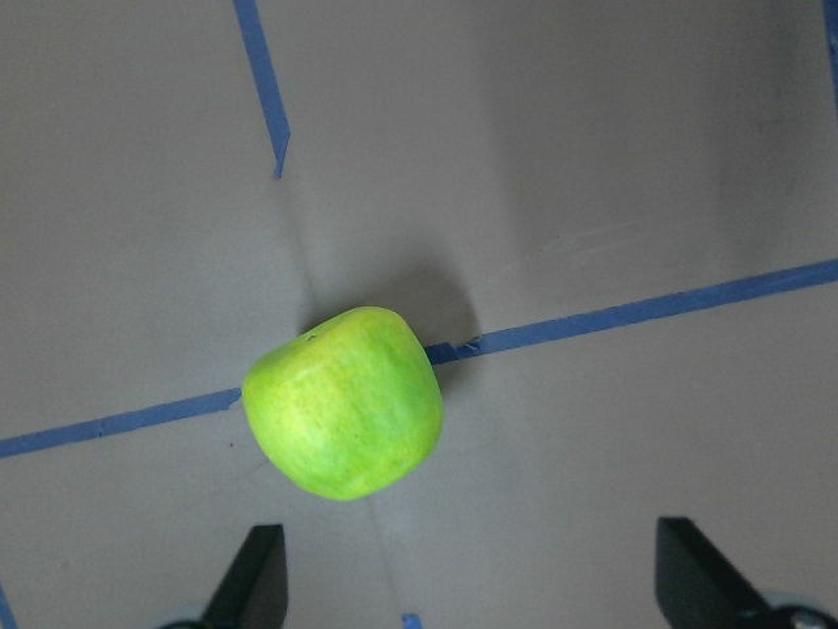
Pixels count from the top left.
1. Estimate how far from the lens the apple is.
23.4 cm
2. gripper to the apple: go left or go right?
Left
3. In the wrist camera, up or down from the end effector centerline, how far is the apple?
Up: 1.5 cm
